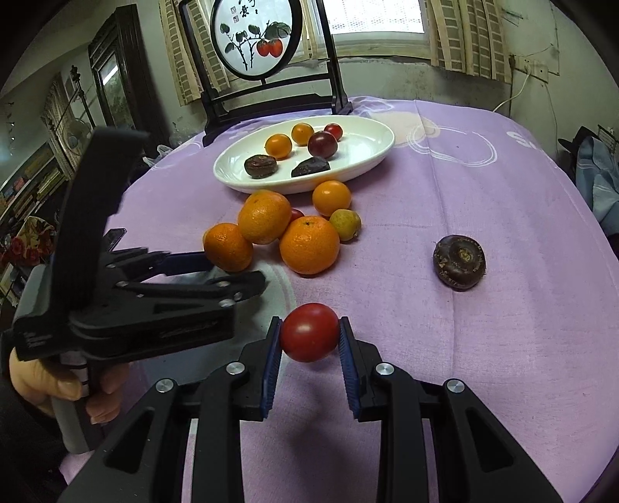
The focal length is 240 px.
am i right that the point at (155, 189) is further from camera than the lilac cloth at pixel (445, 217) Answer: Yes
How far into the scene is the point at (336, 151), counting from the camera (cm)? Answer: Around 31.6 cm.
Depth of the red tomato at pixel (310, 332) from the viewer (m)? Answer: Roughly 0.106 m from the viewpoint.
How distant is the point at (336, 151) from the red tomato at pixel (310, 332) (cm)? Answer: Estimated: 28.7 cm.
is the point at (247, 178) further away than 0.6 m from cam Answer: No
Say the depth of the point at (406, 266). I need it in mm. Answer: Estimated at 176 mm.
